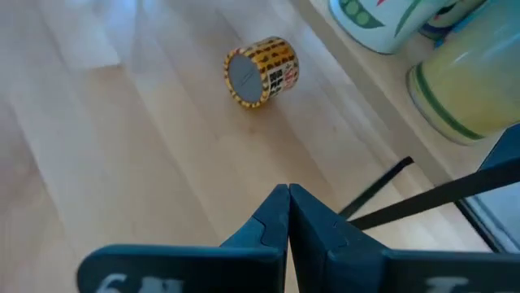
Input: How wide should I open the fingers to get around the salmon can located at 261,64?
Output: Around 0.059 meters across.
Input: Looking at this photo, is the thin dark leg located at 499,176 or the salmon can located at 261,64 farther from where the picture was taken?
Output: The salmon can is further away.
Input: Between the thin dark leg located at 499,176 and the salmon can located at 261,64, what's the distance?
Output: My estimate is 0.204 meters.
